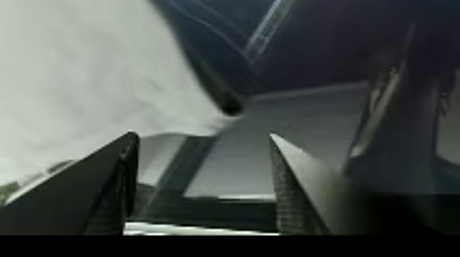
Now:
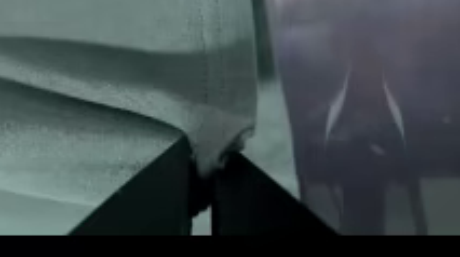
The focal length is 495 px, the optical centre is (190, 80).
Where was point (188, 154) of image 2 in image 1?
on the gripper
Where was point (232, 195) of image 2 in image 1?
on the gripper
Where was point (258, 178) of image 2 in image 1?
on the gripper
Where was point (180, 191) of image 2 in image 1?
on the gripper
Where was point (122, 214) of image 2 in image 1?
on the gripper
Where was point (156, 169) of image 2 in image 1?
on the gripper
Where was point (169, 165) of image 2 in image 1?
on the gripper
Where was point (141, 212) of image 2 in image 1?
on the gripper
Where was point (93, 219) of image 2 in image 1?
on the gripper
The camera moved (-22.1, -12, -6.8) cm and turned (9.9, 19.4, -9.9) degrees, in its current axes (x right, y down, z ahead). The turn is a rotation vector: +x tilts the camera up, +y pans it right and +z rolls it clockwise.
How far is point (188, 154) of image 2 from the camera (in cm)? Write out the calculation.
Same point in image 1: it moves with the camera, so can't triangulate
Depth by eye ≈ 14.4 cm
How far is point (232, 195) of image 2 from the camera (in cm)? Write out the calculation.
Same point in image 1: it moves with the camera, so can't triangulate
Depth by eye ≈ 11.8 cm
